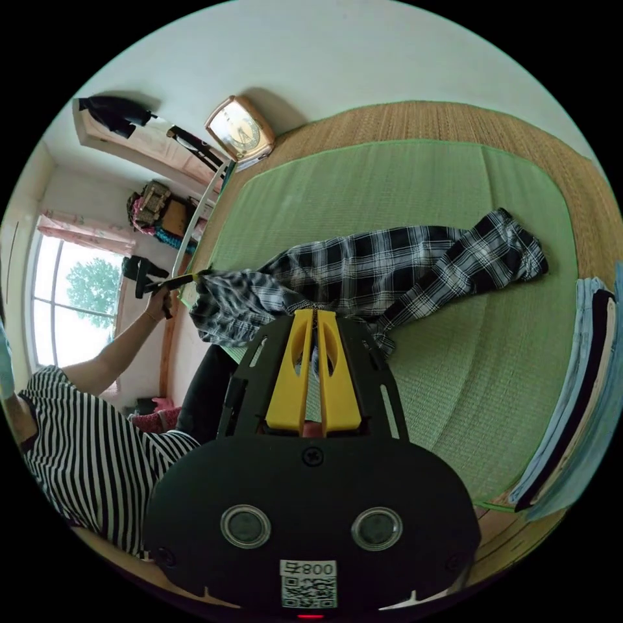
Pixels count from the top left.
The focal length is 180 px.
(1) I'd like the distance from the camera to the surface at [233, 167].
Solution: 90.0 cm.
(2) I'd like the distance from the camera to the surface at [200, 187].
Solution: 151.5 cm.
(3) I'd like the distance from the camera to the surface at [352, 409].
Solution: 6.4 cm.
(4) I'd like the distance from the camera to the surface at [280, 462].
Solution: 4.3 cm.
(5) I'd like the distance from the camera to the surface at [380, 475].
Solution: 4.0 cm.
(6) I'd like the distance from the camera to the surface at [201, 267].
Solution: 71.7 cm.
